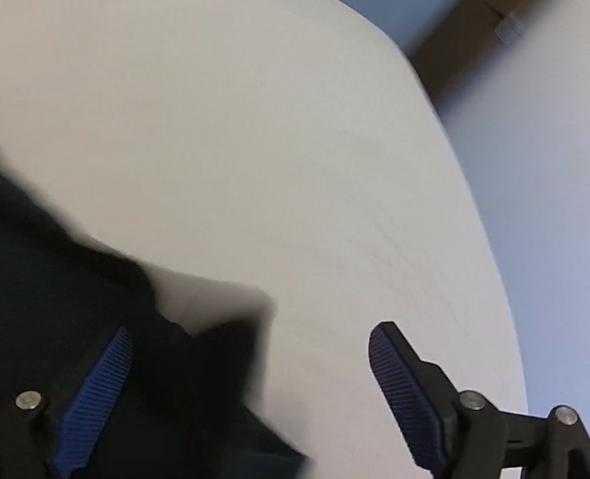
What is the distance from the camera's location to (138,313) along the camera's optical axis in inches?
6.04

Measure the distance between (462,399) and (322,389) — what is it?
12.1 centimetres

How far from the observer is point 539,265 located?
1.060 meters

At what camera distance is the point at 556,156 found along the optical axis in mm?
1126

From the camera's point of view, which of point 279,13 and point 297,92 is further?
point 279,13

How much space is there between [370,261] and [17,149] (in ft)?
0.818

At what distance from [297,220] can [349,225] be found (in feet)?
0.164

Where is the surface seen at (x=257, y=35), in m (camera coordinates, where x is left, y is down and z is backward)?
(0.043, -0.271, -0.432)

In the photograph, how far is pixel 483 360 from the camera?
11.14 inches

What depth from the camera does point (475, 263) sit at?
372mm

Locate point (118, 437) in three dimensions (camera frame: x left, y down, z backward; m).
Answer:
(0.067, 0.079, -0.117)

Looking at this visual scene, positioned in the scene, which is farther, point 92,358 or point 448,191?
point 448,191

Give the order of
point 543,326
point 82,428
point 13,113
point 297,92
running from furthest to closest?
point 543,326 → point 297,92 → point 13,113 → point 82,428

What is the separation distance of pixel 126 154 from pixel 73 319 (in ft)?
0.375

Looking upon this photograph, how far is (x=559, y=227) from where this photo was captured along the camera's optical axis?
1.030 m

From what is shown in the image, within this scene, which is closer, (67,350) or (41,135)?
(67,350)

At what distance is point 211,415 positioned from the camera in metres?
0.145

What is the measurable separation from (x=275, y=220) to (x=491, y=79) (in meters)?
1.926

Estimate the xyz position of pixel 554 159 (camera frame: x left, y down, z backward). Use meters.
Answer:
(-1.012, -0.288, -1.130)

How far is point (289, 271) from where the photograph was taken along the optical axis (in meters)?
0.223

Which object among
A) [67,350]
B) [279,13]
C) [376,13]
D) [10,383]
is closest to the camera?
[10,383]

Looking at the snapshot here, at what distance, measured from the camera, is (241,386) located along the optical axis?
16.2cm

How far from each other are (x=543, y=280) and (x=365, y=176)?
3.417ft
